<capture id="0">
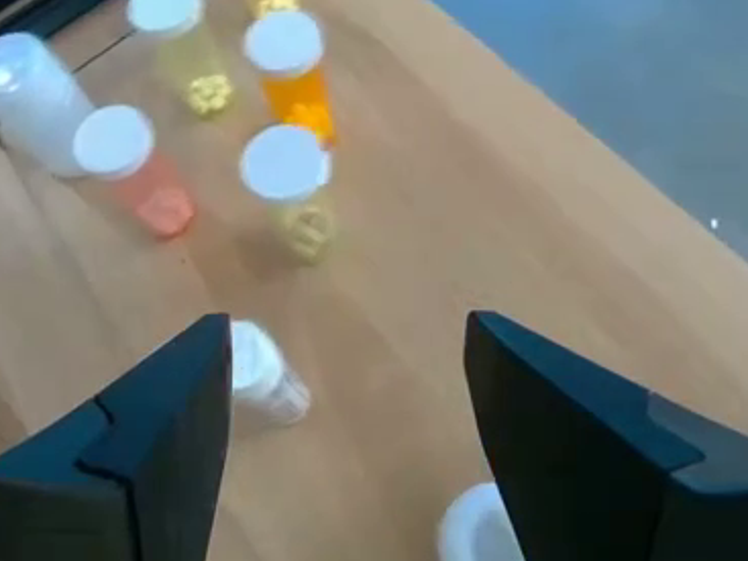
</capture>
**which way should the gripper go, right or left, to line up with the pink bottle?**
left

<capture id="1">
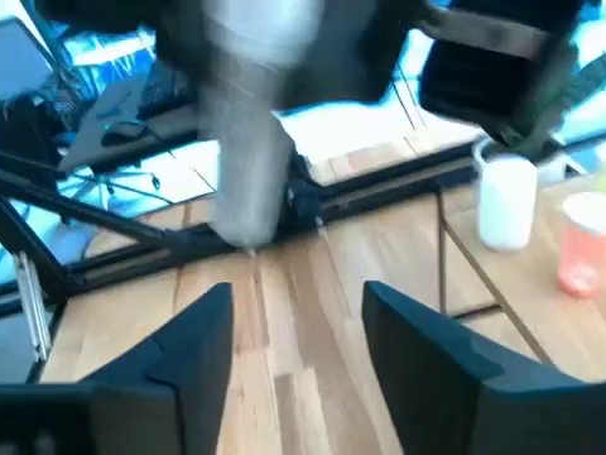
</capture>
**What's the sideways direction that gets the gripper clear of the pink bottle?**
left

